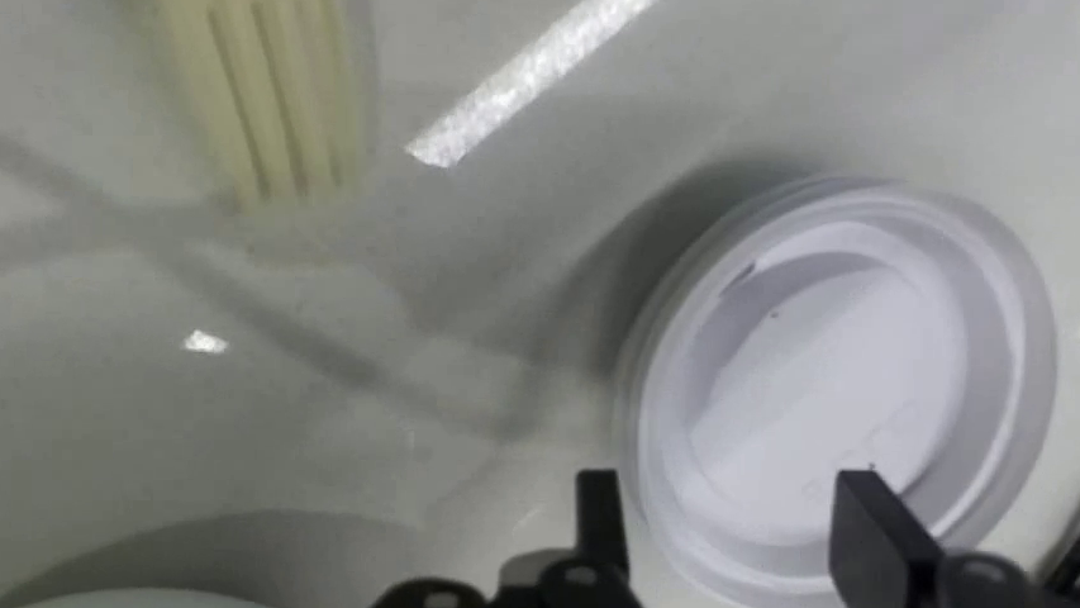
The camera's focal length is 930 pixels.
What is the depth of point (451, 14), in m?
0.158
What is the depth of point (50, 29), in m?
0.139
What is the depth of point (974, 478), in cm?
23.1
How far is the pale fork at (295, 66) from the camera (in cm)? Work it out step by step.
True span ~ 2.8 cm
Endpoints: (186, 83), (357, 57)
Span in the image = sqrt((357 - 186)**2 + (83 - 57)**2) = 173 px
Depth = focal length * true span / span in the image = 930 * 2.8 / 173 = 15.1 cm
